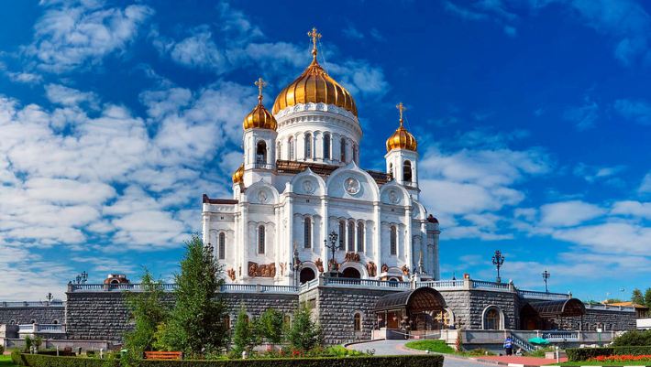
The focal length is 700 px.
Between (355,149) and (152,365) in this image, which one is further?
(355,149)

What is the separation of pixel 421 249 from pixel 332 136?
42.7 ft

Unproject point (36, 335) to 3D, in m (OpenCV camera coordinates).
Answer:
(-16.79, 8.83, 40.50)

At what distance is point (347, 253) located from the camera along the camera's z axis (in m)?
55.3

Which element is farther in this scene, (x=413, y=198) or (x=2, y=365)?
(x=413, y=198)

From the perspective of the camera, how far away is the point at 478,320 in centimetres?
4197

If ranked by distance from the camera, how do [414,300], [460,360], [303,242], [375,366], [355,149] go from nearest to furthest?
[375,366]
[460,360]
[414,300]
[303,242]
[355,149]

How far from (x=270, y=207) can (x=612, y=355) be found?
108 feet

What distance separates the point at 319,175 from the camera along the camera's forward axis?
191 feet

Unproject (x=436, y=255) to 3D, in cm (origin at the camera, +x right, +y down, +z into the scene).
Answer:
(992, 645, 6216)

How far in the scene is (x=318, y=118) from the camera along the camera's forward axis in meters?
63.1

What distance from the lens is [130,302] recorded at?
1332 inches

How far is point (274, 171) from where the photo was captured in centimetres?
5762

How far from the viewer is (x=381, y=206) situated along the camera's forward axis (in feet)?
188

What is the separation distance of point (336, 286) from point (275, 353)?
45.3 feet

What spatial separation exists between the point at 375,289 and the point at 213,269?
17.6 meters

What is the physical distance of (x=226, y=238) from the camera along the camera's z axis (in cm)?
5672

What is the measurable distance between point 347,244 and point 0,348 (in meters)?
26.4

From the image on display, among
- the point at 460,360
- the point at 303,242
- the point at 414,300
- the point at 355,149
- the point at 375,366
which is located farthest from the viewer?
the point at 355,149

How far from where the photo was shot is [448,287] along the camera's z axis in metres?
43.1

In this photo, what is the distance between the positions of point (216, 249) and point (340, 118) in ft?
55.3

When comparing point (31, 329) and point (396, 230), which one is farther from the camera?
point (396, 230)

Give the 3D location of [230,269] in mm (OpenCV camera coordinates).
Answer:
(-7572, 6877, 55688)
